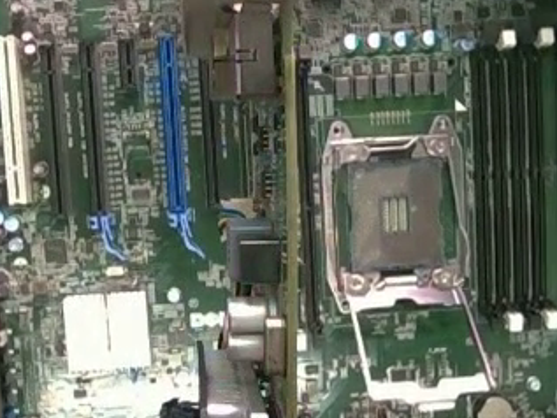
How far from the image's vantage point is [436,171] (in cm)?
38.0

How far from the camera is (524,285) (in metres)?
0.39

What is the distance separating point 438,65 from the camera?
37.9 centimetres

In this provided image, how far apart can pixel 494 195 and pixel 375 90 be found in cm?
8.7

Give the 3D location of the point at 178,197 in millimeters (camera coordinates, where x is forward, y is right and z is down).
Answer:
(357, -52, -6)

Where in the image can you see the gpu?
(287,227)

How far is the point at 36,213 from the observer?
35.4cm

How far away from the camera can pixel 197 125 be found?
0.36 meters

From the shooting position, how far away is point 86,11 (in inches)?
13.88

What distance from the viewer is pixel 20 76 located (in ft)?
1.13

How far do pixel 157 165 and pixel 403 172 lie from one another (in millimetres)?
131

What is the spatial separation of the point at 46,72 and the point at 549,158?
0.887ft

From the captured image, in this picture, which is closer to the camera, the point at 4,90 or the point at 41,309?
the point at 4,90

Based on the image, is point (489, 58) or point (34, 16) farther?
point (489, 58)

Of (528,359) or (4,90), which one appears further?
(528,359)

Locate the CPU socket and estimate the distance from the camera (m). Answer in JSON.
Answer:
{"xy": [397, 209], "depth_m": 0.379}

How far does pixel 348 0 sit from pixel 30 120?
178mm

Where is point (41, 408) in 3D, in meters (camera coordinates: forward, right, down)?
(0.361, -0.128, 0.108)

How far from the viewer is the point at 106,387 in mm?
364
